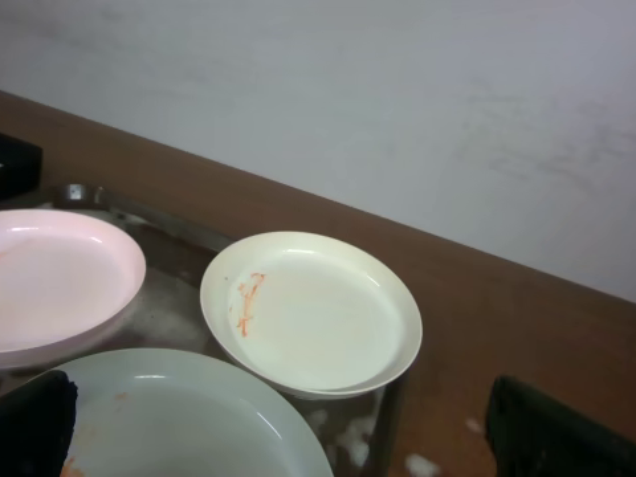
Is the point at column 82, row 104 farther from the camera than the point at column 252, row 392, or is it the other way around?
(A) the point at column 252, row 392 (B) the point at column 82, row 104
(B) the point at column 82, row 104
